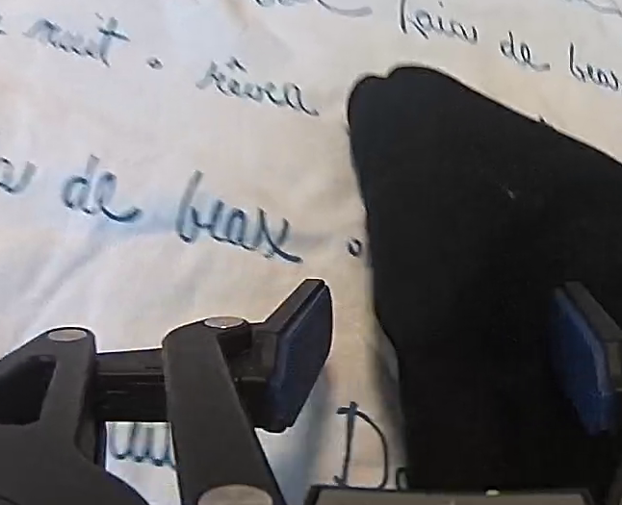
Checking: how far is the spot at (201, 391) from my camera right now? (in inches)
Maybe 3.6 in.
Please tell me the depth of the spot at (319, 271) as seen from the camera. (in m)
About 0.209 m.
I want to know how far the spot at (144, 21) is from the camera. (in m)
Around 0.259 m.
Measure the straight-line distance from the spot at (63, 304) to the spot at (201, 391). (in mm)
About 106 mm, straight-line.
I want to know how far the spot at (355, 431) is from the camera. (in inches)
7.1 in.
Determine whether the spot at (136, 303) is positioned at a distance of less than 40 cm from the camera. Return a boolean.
true
